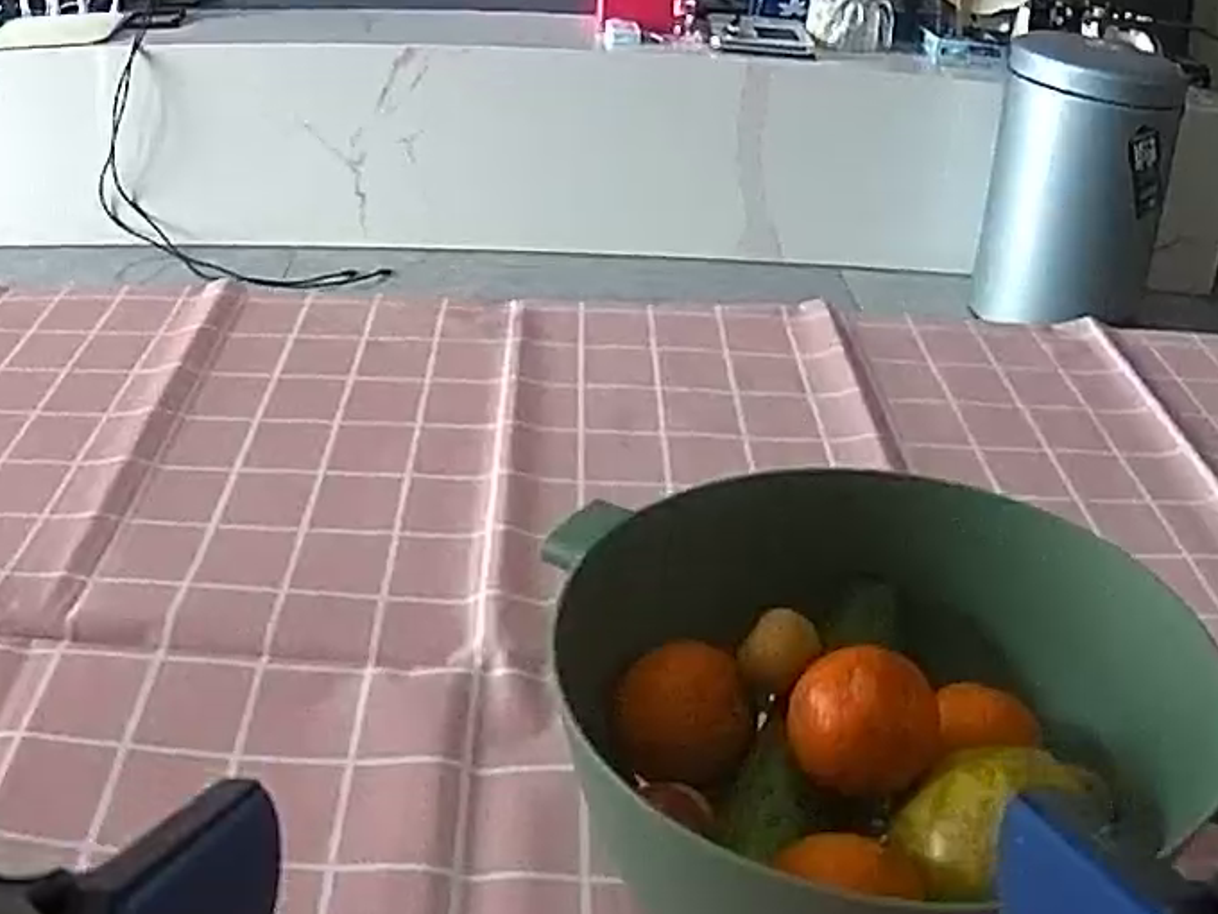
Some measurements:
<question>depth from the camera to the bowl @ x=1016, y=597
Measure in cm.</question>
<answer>around 43.9 cm</answer>
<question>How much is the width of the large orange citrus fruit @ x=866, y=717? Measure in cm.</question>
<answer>around 4.1 cm</answer>
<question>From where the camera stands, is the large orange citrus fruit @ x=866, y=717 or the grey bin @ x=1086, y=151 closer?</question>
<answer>the large orange citrus fruit</answer>
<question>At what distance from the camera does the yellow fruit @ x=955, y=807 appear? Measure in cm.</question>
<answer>around 34.2 cm</answer>
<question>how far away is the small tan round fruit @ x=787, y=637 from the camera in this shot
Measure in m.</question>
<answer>around 0.396 m</answer>
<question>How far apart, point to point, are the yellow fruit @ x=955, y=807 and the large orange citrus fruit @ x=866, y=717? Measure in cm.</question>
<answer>around 3.4 cm</answer>
